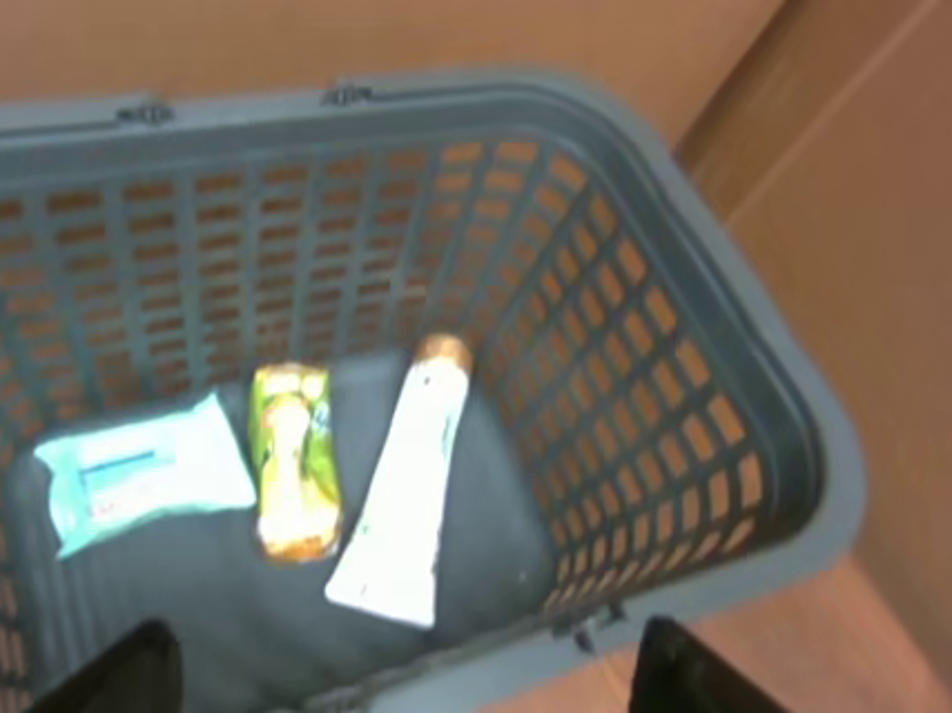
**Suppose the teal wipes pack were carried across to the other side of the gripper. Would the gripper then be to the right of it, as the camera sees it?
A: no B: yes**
A

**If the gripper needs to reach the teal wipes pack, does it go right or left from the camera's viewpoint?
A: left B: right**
A

